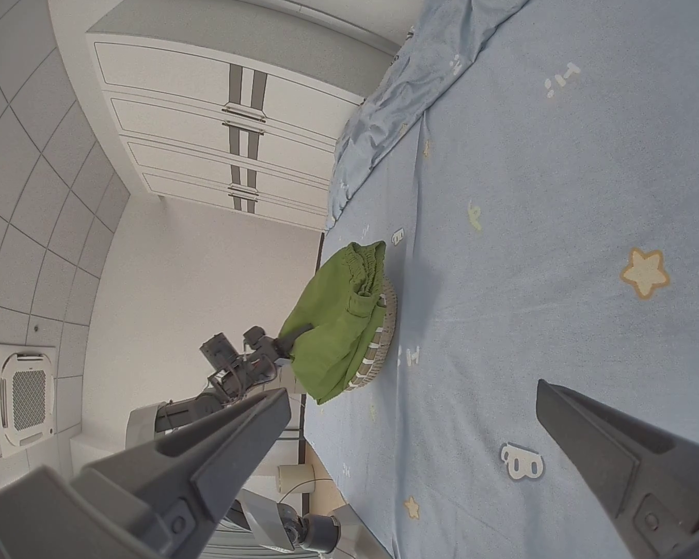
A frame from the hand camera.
- further back: the spot at pixel [637, 320] or the spot at pixel [188, 208]: spot at pixel [188, 208]
- further back: the spot at pixel [313, 211] or the spot at pixel [416, 206]: spot at pixel [313, 211]
- further back: the spot at pixel [292, 197] or the spot at pixel [636, 210]: spot at pixel [292, 197]
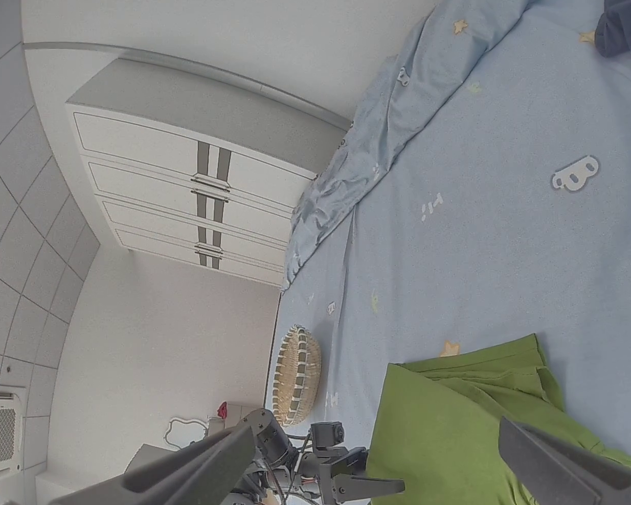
- further back: the spot at pixel [188, 391] or the spot at pixel [366, 359]: spot at pixel [188, 391]
- further back: the spot at pixel [271, 209] or the spot at pixel [540, 369]: spot at pixel [271, 209]
- further back: the spot at pixel [274, 89] or the spot at pixel [227, 238]: spot at pixel [227, 238]
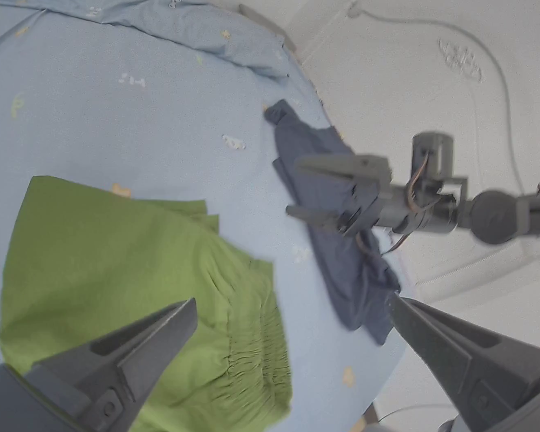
- further back: the spot at pixel [272, 7] or the spot at pixel [191, 275]: spot at pixel [272, 7]
- further back: the spot at pixel [318, 12] or the spot at pixel [208, 268]: spot at pixel [318, 12]
- further back: the spot at pixel [378, 34] or the spot at pixel [168, 151]: spot at pixel [378, 34]
